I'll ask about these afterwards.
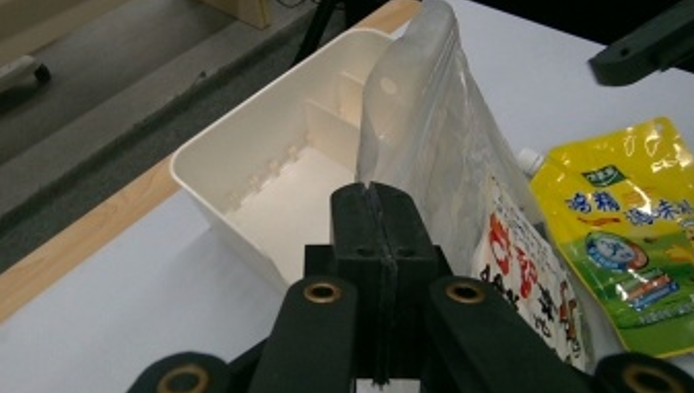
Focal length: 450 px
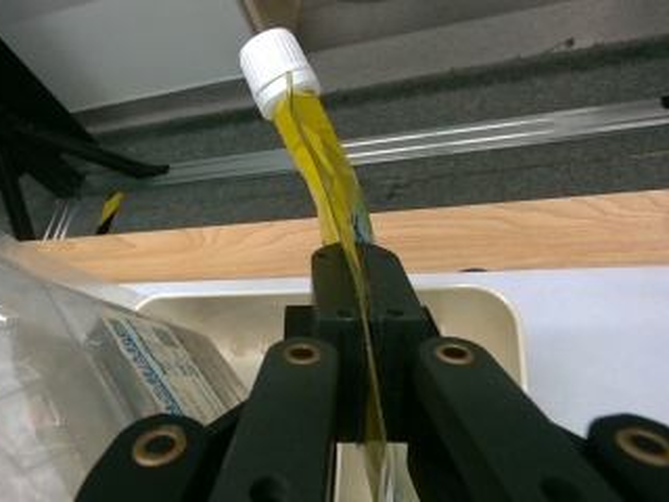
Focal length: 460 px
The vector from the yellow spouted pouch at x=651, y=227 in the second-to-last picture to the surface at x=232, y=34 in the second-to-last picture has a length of 1604 mm.
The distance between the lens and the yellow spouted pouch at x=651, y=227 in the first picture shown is 367 mm.
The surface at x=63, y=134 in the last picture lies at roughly 1320 mm from the camera.
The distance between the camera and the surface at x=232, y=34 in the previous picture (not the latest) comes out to 1669 mm.
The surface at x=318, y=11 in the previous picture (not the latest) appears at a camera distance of 1410 mm.
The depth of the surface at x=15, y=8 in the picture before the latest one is 1054 mm.
